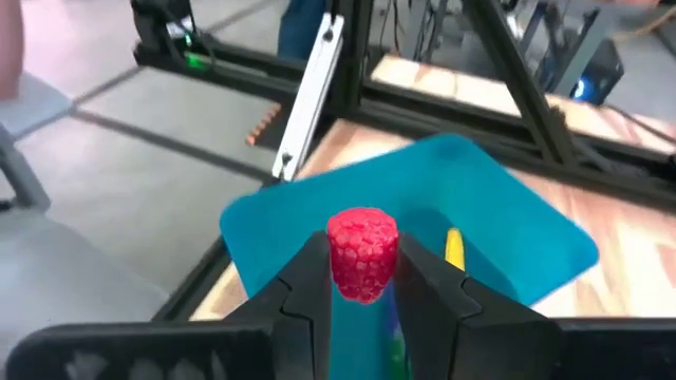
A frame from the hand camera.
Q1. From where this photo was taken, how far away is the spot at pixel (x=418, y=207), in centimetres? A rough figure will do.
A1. About 28cm

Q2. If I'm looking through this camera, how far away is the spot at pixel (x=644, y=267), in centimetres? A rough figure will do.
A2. About 26cm

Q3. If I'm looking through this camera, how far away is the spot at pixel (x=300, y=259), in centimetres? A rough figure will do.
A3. About 8cm

